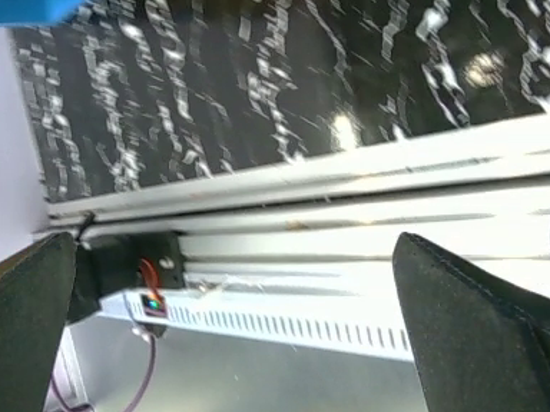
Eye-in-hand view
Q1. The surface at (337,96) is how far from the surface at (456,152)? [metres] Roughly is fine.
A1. 0.10m

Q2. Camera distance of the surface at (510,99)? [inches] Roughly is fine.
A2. 14in

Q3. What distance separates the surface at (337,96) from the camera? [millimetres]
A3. 447mm

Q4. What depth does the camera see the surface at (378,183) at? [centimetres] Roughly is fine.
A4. 44cm

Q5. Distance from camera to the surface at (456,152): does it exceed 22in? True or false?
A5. false

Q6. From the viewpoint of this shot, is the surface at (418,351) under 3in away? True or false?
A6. false

